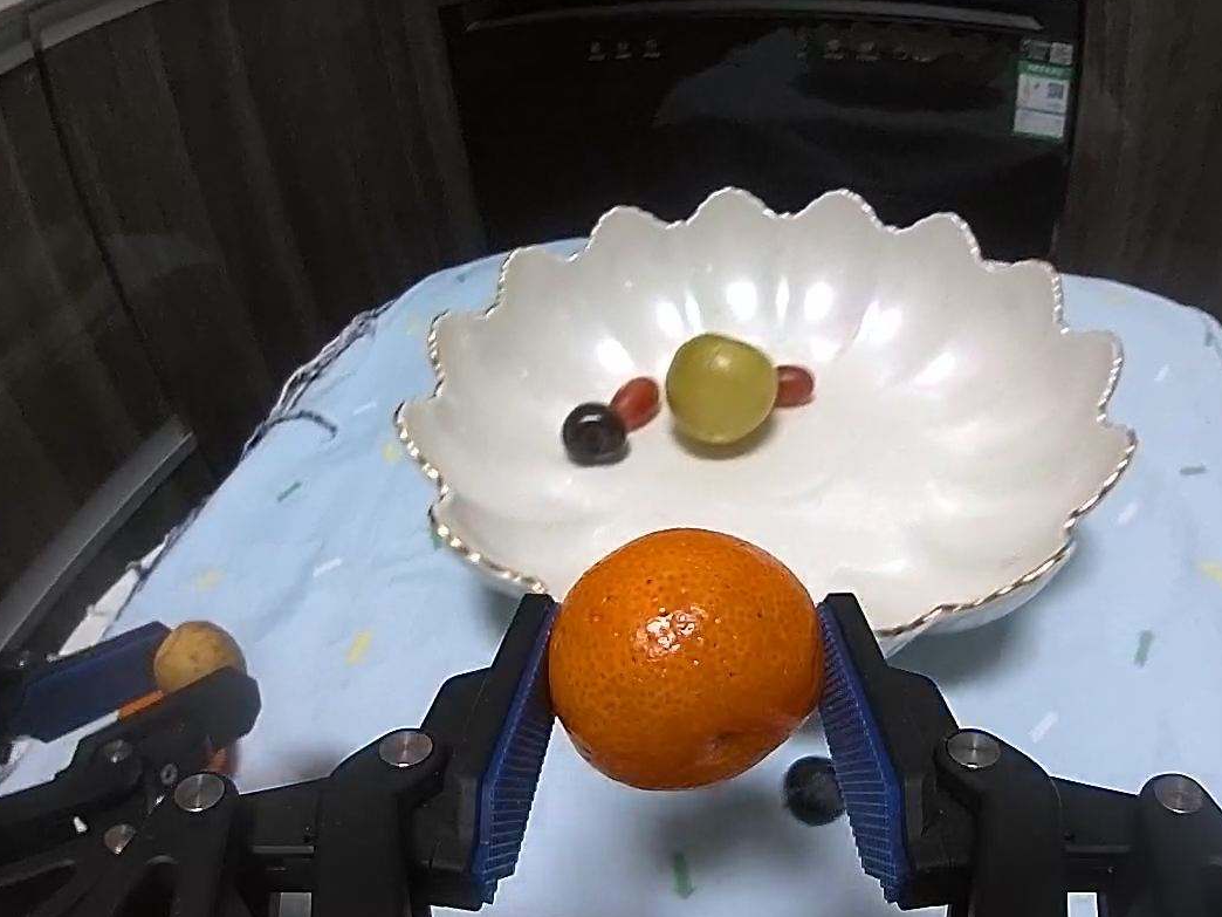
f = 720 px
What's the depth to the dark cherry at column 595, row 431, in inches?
I'd say 11.8 in.
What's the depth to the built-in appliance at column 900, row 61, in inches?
I'd say 19.8 in.
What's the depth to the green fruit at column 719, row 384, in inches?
I'd say 11.3 in.
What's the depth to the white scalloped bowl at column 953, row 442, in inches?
I'd say 11.7 in.
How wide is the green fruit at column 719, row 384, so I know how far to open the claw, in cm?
Around 4.5 cm across.
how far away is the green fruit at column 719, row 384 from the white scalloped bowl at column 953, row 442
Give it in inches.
Roughly 4.2 in.
